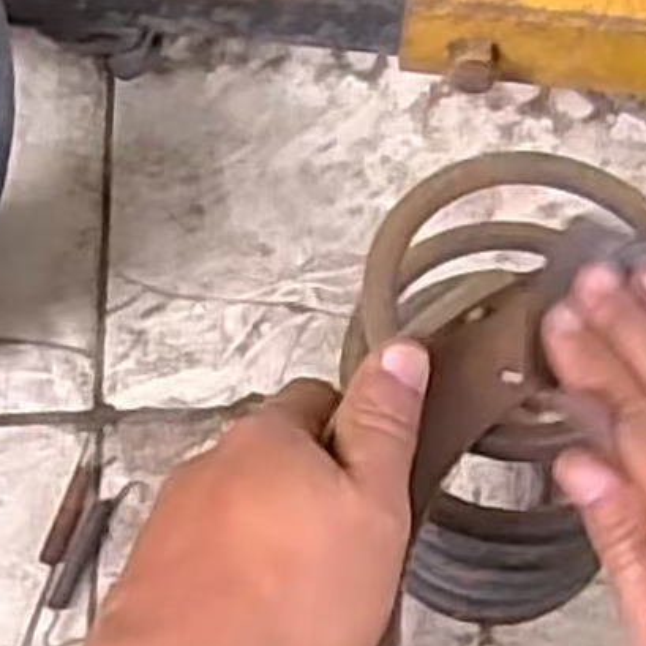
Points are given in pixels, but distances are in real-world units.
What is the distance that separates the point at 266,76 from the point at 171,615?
510 mm

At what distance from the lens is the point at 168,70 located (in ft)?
2.519

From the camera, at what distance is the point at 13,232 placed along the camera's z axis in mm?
747

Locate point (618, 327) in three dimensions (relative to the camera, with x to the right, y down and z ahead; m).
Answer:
(0.088, 0.001, 0.373)

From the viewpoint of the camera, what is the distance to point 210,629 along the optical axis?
12.09 inches

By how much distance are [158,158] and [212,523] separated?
0.454 m

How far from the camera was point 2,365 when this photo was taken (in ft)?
2.381

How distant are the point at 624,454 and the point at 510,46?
0.328 metres

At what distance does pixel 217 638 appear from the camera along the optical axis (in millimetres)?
305

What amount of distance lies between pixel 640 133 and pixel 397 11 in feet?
0.719

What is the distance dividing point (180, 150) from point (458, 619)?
0.316m

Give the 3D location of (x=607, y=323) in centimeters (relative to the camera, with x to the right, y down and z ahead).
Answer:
(8.6, 0.0, 37.5)

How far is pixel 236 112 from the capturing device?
764 mm

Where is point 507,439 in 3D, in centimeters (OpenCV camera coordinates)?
(5.9, 3.7, 40.5)

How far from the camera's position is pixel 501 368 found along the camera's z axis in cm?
39.7

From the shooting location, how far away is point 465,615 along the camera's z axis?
0.657 m

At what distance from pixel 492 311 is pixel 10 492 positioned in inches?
15.58

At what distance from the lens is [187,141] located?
75.8 centimetres
